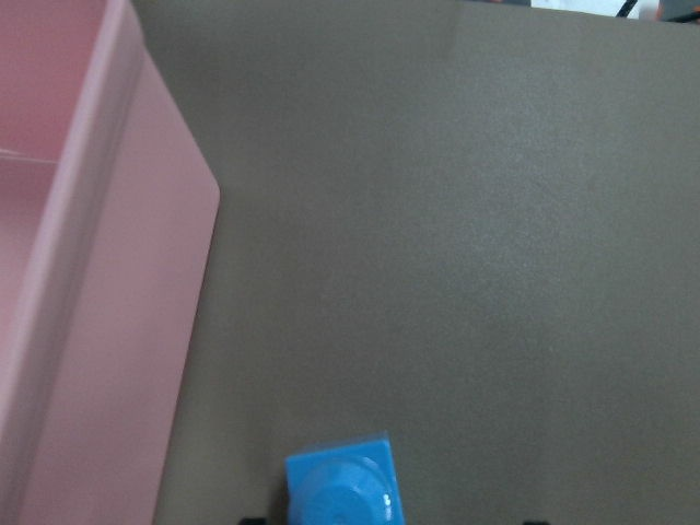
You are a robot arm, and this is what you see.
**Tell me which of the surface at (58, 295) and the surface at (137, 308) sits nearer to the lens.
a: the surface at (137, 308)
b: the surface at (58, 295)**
b

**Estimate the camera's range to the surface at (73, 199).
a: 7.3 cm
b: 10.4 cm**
b

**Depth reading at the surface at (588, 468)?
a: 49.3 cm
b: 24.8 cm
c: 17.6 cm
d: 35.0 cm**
c

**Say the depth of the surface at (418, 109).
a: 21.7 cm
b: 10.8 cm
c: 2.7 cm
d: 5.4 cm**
a

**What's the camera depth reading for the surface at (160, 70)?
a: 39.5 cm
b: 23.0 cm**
b

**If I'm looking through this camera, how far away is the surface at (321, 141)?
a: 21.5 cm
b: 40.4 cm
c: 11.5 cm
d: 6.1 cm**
a

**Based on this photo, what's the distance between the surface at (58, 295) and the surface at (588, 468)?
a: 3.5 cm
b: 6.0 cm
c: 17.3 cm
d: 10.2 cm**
c

